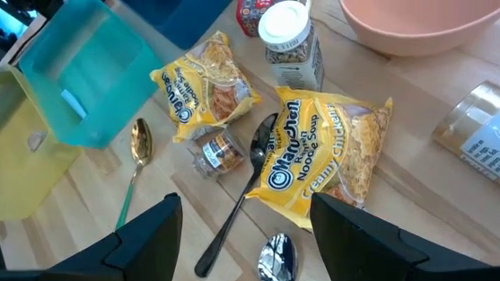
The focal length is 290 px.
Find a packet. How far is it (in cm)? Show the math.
Pixel: (329, 129)
Edge pixels: (299, 225), (336, 94)
Size in the image = √((336 - 299)² + (225 - 94)²) = 136 px
Real size ≈ 13.2 cm
Depth = focal length × real size / size in the image = 290 × 13.2 / 136 = 28.1 cm
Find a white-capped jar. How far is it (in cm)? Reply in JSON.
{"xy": [287, 34], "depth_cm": 24.9}
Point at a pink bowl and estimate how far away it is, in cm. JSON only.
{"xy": [403, 27], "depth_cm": 30.8}
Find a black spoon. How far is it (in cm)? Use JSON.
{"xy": [258, 153], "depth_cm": 32.3}
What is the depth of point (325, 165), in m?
0.257
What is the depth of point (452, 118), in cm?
22.9
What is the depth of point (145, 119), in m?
0.440
